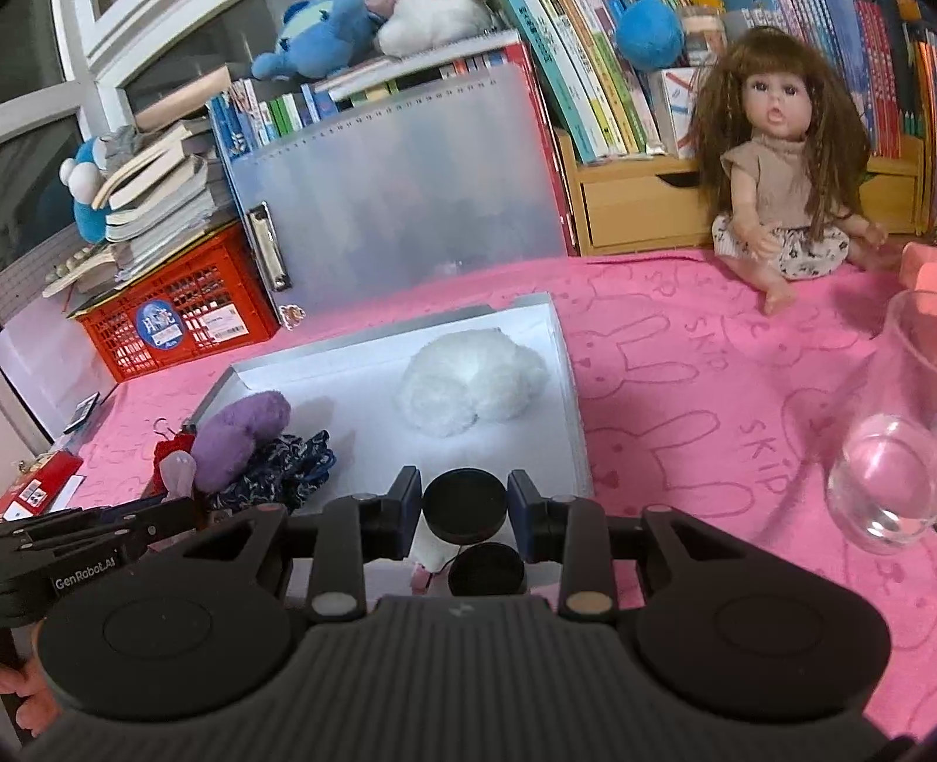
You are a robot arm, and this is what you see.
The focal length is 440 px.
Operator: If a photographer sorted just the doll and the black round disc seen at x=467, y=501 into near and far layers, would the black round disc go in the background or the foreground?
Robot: the foreground
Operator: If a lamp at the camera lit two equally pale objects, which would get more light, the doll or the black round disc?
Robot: the black round disc
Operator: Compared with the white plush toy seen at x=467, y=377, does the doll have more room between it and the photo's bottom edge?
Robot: yes
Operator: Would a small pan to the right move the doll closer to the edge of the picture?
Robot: no
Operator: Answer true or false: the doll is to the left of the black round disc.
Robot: false
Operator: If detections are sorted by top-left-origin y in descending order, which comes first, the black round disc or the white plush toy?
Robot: the black round disc
